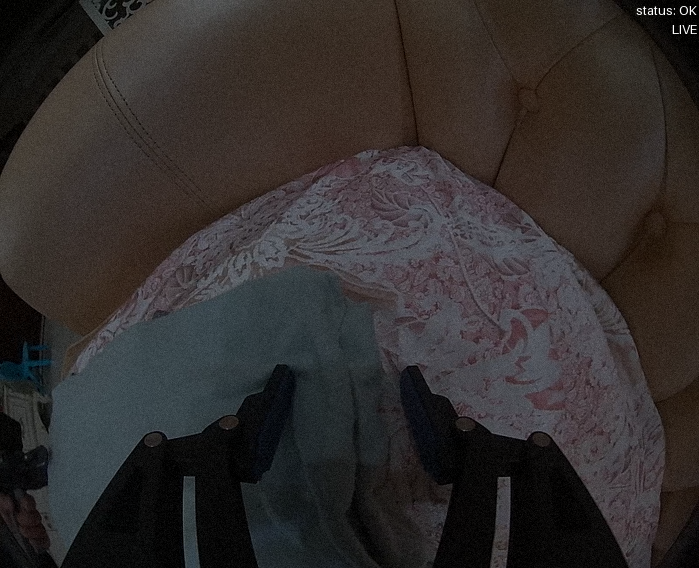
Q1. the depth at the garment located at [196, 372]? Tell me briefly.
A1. Depth: 13.8 cm.

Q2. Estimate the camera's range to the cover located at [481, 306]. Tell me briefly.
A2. Depth: 14.5 cm.

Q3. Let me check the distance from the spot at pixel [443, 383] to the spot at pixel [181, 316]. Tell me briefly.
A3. ~16.7 cm

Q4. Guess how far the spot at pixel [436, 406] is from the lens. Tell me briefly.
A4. Depth: 8.8 cm.

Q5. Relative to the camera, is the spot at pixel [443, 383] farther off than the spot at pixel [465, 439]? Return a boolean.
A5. true

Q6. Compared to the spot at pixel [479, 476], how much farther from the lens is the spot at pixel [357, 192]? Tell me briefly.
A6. 16.0 cm, approximately.

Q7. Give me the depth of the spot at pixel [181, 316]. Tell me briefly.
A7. About 15.8 cm from the camera.

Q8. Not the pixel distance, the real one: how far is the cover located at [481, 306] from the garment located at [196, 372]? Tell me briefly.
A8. 17.3 cm or so.

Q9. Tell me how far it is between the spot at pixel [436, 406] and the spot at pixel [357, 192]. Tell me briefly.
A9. About 18.0 cm, straight-line.

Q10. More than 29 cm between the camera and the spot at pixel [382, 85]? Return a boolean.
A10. false

